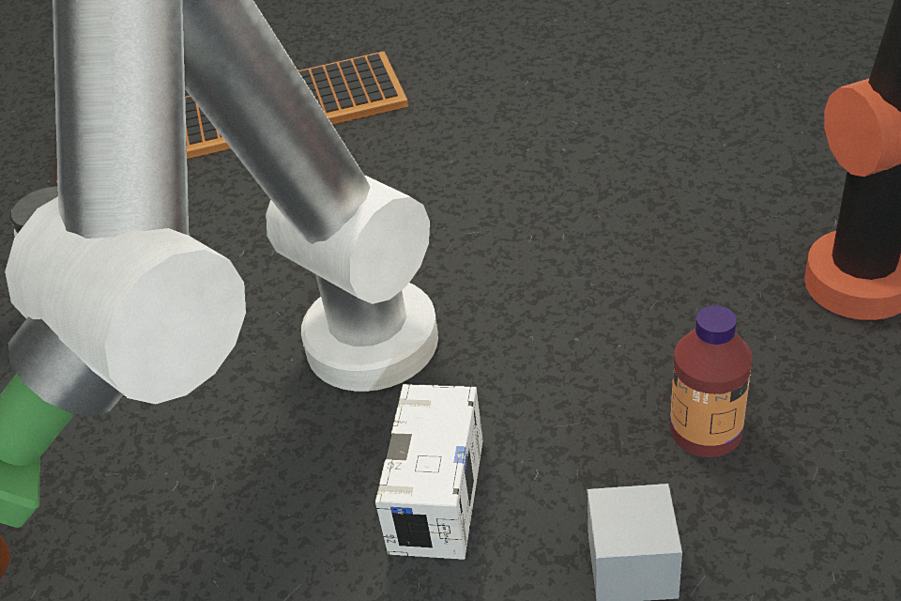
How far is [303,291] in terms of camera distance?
3.580 ft

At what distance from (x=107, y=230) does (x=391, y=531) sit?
34.2 cm

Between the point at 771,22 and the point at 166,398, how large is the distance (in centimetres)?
105.8

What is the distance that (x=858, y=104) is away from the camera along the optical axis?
2.821 feet

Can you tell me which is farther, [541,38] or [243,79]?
[541,38]

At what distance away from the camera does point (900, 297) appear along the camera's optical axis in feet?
3.154

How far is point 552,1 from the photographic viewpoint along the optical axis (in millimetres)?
1499

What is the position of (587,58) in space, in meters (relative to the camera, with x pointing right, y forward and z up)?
(0.178, 1.374, 0.313)

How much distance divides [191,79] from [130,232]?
0.162 metres

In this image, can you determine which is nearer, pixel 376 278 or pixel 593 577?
pixel 593 577

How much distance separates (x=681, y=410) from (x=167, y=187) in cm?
45.7

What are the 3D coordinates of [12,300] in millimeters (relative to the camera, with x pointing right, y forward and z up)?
(-265, 642, 0)

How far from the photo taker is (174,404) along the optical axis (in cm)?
99.1

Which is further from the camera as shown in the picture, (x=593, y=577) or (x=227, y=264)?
(x=593, y=577)

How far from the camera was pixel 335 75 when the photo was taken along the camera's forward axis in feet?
4.509

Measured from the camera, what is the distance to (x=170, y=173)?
623 millimetres

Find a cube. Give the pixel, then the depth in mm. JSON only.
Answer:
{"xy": [633, 543], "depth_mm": 758}

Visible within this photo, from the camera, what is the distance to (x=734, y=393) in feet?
2.739
